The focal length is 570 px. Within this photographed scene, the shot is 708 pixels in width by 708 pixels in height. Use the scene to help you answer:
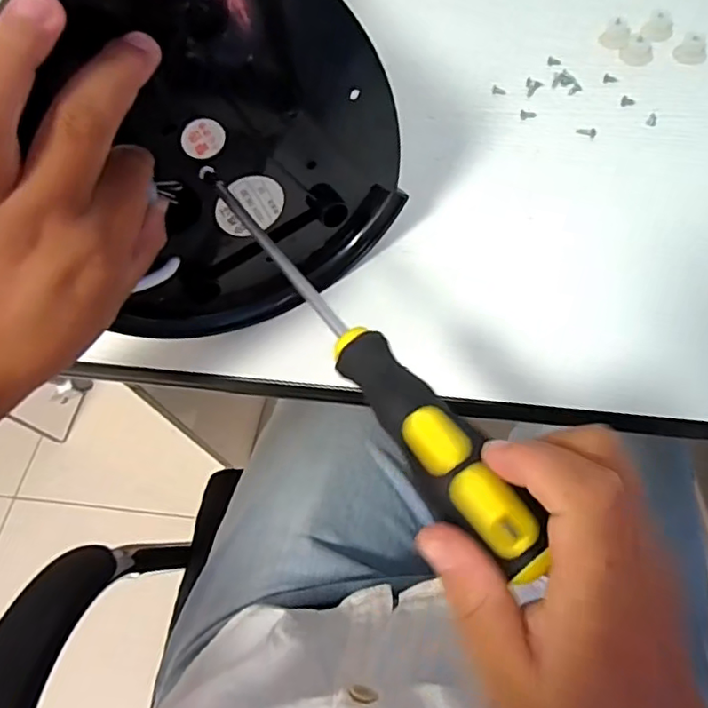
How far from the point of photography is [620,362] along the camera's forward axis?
0.31m

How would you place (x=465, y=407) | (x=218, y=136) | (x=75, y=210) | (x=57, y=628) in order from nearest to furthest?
1. (x=75, y=210)
2. (x=218, y=136)
3. (x=465, y=407)
4. (x=57, y=628)

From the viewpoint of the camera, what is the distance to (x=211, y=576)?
46.8cm

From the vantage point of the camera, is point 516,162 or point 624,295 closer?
point 624,295

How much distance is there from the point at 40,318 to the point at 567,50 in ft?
1.42

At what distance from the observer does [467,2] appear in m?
0.48

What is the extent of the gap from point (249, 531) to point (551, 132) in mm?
389

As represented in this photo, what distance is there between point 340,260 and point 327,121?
0.328ft

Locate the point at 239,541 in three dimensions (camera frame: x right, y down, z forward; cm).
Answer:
(-8.9, 14.9, 47.3)

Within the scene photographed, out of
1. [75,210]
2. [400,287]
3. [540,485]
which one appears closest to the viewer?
[540,485]

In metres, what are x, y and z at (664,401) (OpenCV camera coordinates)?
(0.171, 0.026, 0.294)

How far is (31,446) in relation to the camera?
47.43 inches

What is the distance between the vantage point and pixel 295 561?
43.5cm

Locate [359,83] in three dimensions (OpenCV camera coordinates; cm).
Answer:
(0.4, -13.0, 26.8)

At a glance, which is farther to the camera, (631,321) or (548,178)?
(548,178)

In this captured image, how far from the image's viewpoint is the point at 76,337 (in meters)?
0.24

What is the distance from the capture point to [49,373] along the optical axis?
24.4 centimetres

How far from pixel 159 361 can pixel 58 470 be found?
39.09 inches

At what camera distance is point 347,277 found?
366 millimetres

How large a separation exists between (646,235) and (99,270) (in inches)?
12.29

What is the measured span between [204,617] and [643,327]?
14.88 inches

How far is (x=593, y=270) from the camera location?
34.4cm

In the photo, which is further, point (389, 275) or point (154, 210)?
point (389, 275)
